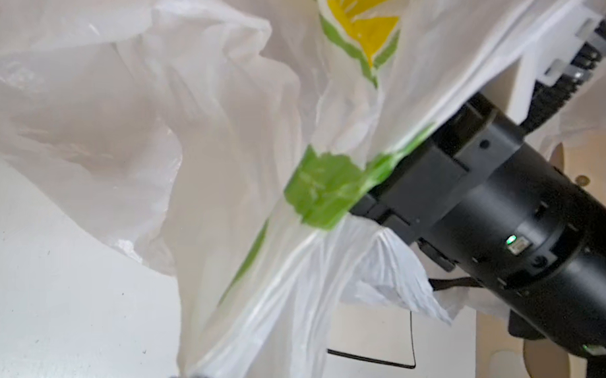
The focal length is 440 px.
the surface at (507,211) to the surface at (567,318) dist (cm): 6.0
the surface at (567,318) camera distance (cm): 22.8
the surface at (507,211) z distance from camera (cm): 20.3
the surface at (436,349) camera depth (cm): 66.2
